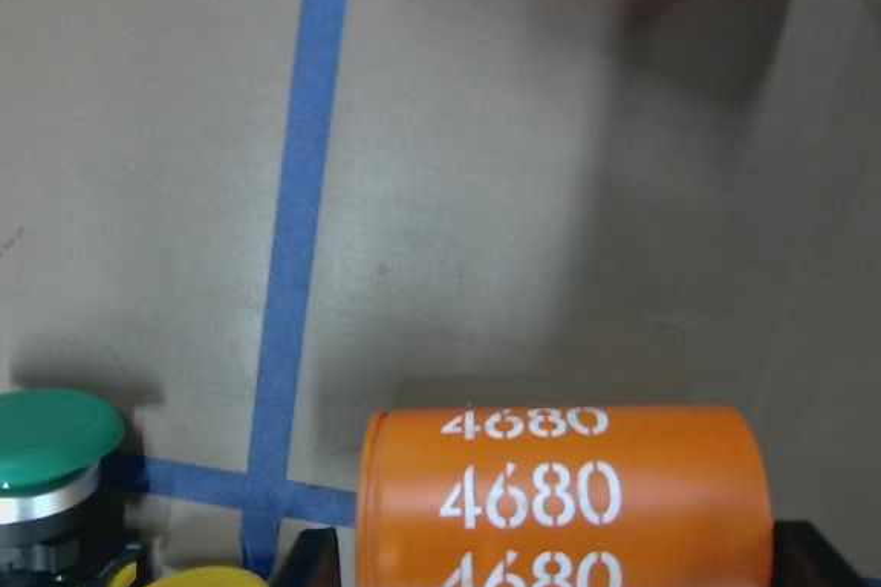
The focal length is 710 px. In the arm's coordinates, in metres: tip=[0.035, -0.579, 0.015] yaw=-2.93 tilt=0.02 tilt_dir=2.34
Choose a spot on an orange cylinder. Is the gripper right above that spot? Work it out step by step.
Orange cylinder: pixel (583, 517)
Going straight down, the gripper lands at: (548, 541)
Error right in the picture ≈ 0.004 m
Error up in the picture ≈ 0.020 m
Picture right, in the arm's axes = (cos(yaw), sin(yaw)) = (cos(-2.93), sin(-2.93)) = (-0.978, -0.210)
Picture up, in the arm's axes = (-sin(yaw), cos(yaw)) = (0.210, -0.978)
Move = error right × picture right + error up × picture up = 0.004 × (-0.978, -0.210) + 0.020 × (0.210, -0.978) = (0.000, -0.020) m
New position = tip + move = (0.035, -0.579) + (0.000, -0.020) = (0.035, -0.599) m
Length of the move = √(0.000² + (-0.020)²) = 0.02000 m
Lined up (within 0.02 m)? 0.02000 ≥ 0.02, so no
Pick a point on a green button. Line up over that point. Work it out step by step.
Green button: pixel (55, 433)
Going straight down, the gripper lands at: (548, 541)
Error right in the picture ≈ -0.107 m
Error up in the picture ≈ 0.028 m
Picture right, in the arm's axes = (cos(yaw), sin(yaw)) = (cos(-2.93), sin(-2.93)) = (-0.978, -0.210)
Picture up, in the arm's axes = (-sin(yaw), cos(yaw)) = (0.210, -0.978)
Move = error right × picture right + error up × picture up = -0.107 × (-0.978, -0.210) + 0.028 × (0.210, -0.978) = (0.111, -0.005) m
New position = tip + move = (0.035, -0.579) + (0.111, -0.005) = (0.146, -0.584) m
Length of the move = √(0.111² + (-0.005)²) = 0.111 m
Lined up before moving (within 0.02 m)? 0.111 ≥ 0.02, so no
